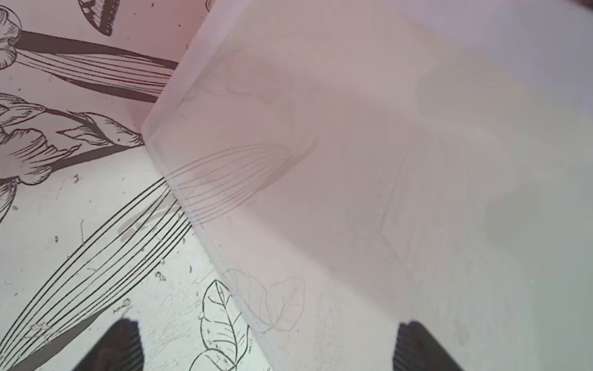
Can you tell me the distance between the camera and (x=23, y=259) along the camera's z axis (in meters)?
0.212

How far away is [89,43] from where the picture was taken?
22.8 centimetres

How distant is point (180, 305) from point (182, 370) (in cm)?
3.0

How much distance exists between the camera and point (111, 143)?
0.750 ft

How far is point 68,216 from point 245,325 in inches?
4.44

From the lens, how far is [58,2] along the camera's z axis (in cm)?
22.3

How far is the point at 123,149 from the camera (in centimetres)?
23.1

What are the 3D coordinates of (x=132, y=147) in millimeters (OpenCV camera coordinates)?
(-96, -21, 232)

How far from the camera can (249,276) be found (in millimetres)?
225

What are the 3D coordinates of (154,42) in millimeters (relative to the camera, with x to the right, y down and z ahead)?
(-89, -83, 240)

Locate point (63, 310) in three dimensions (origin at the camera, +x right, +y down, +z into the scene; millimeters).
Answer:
(-121, 59, 217)

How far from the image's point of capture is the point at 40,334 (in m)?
0.213

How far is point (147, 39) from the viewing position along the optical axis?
23.8 centimetres

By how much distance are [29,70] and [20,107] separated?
0.021 m

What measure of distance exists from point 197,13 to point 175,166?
0.100 m

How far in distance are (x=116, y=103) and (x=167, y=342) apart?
0.128 meters

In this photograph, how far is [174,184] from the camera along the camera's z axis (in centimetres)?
22.8

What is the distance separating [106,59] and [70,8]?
0.037m
